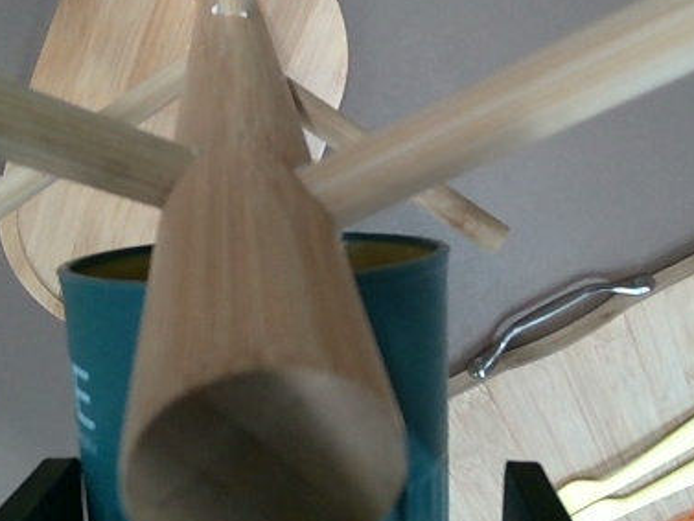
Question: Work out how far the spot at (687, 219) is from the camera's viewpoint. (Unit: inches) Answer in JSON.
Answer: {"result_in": 16.1}

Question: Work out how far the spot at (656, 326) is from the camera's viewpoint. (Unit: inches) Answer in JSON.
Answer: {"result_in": 16.6}

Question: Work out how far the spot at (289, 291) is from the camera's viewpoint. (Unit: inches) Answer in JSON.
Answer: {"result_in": 2.5}

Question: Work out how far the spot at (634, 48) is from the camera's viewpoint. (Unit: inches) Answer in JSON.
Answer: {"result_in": 2.9}

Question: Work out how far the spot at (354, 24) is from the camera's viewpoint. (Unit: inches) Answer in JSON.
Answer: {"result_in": 12.8}

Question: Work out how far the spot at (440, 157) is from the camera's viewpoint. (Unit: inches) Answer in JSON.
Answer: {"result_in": 3.3}

